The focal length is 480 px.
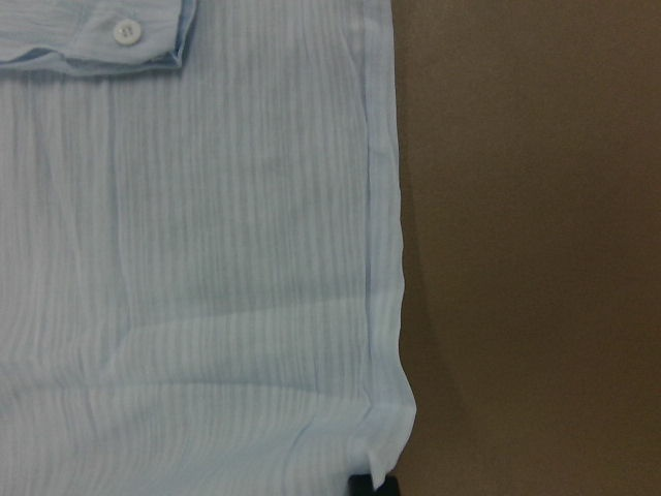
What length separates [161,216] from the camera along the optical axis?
0.218m

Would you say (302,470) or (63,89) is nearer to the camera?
(302,470)

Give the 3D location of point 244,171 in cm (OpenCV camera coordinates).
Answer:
(-4.0, -3.4, 21.6)

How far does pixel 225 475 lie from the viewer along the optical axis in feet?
0.635

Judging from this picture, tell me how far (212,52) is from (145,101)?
38 millimetres

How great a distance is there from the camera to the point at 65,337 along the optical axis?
0.218 meters

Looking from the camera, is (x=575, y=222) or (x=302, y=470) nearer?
(x=302, y=470)

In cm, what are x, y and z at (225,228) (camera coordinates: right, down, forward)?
(-4.8, -0.8, 21.6)

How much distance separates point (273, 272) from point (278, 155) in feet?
0.173

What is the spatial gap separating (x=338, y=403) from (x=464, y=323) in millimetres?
66

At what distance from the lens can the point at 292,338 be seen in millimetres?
213

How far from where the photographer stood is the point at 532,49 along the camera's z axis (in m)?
0.212

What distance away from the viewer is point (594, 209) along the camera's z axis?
8.22 inches

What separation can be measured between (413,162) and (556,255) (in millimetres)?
74

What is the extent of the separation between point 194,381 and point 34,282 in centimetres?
8.8

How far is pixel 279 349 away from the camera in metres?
0.213

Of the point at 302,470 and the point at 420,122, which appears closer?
the point at 302,470

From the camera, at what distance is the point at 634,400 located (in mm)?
206

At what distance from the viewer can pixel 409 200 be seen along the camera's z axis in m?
0.213

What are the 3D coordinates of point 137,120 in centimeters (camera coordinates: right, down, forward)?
(-8.9, -5.8, 22.0)

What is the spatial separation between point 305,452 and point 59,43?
208 mm
